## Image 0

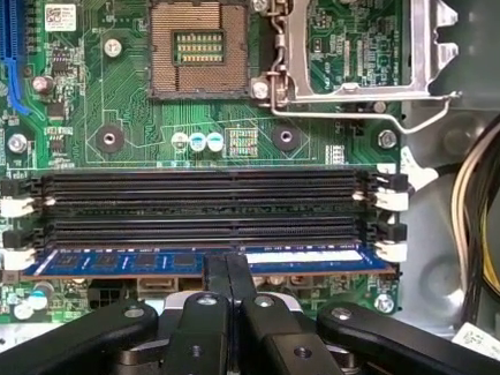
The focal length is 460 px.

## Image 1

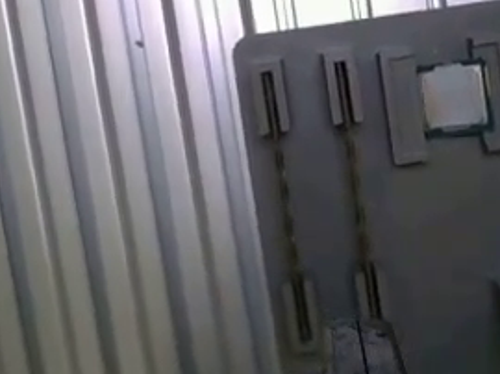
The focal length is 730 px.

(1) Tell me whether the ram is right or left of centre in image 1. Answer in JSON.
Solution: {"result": "right"}
